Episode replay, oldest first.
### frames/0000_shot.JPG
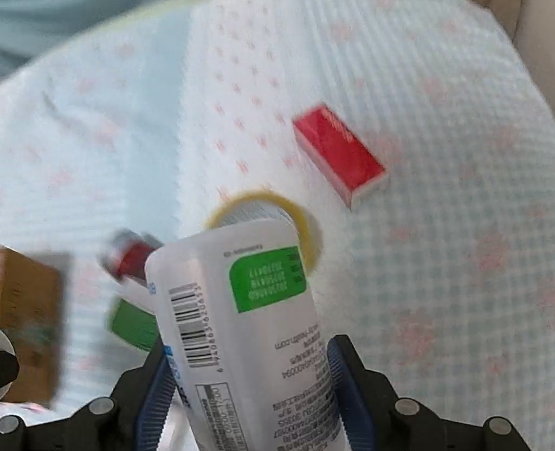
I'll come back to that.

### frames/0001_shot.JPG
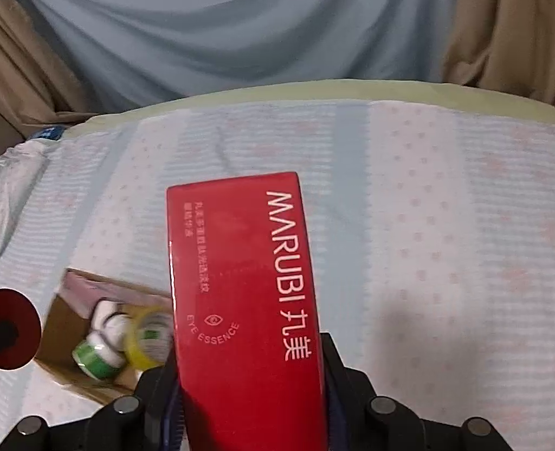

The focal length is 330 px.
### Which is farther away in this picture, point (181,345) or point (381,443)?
point (181,345)

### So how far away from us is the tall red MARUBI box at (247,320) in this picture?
roughly 3.4 in

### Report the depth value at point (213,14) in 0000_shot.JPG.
roughly 19.5 in

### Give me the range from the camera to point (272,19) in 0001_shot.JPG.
roughly 33.0 in

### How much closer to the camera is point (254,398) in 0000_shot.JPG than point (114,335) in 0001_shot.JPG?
15.0 in

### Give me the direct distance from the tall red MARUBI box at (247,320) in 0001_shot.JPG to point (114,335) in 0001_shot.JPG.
roughly 18.4 in

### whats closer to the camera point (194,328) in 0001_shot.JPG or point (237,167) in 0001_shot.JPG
point (194,328) in 0001_shot.JPG

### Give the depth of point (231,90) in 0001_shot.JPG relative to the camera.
roughly 32.8 in

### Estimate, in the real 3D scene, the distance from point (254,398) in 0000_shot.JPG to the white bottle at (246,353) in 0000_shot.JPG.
roughly 0.5 in

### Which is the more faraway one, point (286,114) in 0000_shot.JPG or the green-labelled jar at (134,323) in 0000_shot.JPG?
point (286,114) in 0000_shot.JPG

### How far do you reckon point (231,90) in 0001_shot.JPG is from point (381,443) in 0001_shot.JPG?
roughly 34.8 in

